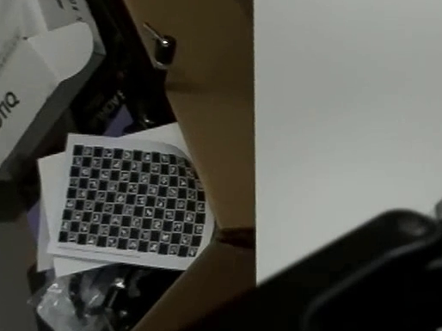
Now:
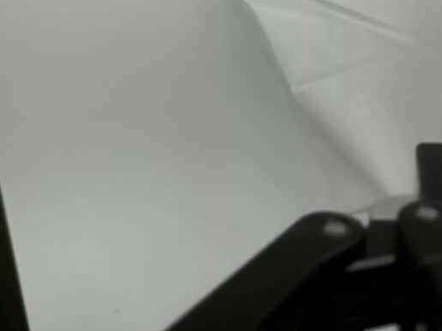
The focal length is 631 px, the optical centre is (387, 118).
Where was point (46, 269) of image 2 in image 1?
out of view
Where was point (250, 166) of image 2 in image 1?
out of view
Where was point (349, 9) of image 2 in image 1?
out of view
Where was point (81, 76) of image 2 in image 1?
out of view
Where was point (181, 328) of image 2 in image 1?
on the gripper
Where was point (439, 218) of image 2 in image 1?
on the gripper
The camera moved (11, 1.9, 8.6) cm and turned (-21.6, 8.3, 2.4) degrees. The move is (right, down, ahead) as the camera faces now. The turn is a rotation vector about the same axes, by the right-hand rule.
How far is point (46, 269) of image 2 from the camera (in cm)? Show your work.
Same point in image 1: out of view, so can't triangulate
Estimated depth: about 44.6 cm
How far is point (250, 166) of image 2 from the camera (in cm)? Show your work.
Same point in image 1: out of view, so can't triangulate
Estimated depth: about 33.2 cm
